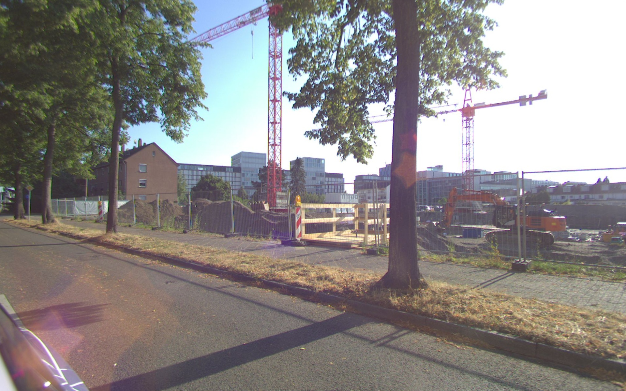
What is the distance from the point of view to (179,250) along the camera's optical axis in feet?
34.2

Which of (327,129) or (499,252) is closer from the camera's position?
(499,252)

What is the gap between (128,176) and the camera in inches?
2265

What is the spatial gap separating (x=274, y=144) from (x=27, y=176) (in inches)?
1663

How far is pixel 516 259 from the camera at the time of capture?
706 cm

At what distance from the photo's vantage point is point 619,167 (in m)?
5.76

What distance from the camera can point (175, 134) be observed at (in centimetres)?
1703

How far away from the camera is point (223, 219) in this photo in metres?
29.8

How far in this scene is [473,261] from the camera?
2303 centimetres

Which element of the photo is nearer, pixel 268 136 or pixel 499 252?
pixel 499 252

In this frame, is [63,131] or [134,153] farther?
[134,153]

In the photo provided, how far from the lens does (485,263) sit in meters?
24.4

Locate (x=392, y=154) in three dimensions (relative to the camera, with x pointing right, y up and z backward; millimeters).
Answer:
(1332, 615, -5162)

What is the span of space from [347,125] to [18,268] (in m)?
8.71

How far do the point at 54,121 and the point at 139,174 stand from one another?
4101 cm

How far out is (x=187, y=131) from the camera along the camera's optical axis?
17363 millimetres

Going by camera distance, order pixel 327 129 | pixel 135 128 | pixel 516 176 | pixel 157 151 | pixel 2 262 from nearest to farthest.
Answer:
pixel 516 176
pixel 327 129
pixel 2 262
pixel 135 128
pixel 157 151

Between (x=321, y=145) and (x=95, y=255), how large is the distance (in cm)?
831

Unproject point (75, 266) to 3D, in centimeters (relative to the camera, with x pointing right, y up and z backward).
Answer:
(-617, -184, -861)

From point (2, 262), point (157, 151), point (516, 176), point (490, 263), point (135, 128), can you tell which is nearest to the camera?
point (516, 176)

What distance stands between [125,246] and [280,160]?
184 feet

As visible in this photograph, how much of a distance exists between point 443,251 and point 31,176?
38.3 meters

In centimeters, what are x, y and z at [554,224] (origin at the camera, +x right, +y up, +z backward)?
(1931, -230, -2551)
